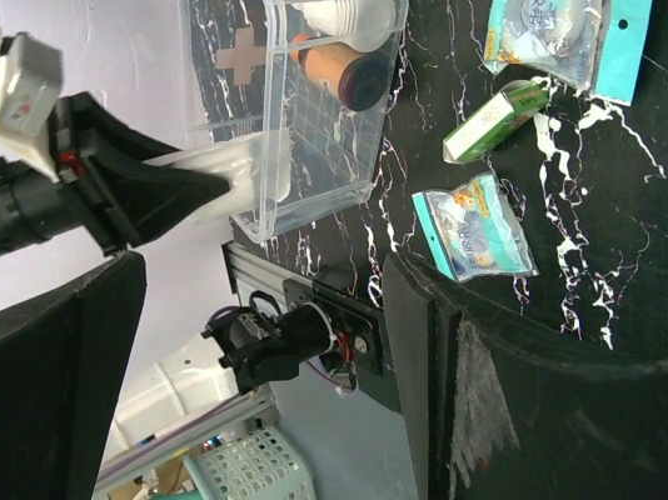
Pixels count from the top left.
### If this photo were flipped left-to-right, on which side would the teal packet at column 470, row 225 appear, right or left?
left

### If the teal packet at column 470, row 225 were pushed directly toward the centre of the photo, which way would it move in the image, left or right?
left

